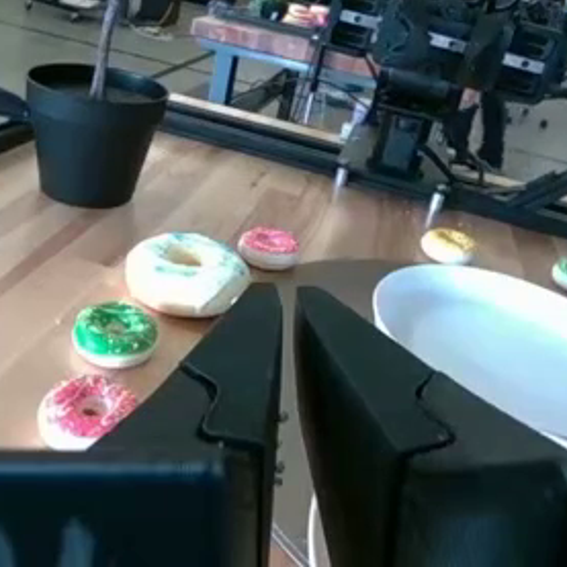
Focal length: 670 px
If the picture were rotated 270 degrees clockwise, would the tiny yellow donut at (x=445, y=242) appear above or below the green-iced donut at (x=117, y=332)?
above
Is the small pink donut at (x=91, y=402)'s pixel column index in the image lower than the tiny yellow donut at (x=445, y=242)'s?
yes
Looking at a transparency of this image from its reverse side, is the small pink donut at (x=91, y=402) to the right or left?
right
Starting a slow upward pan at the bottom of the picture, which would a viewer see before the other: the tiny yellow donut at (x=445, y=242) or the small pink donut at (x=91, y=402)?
the small pink donut
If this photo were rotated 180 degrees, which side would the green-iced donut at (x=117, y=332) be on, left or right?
right
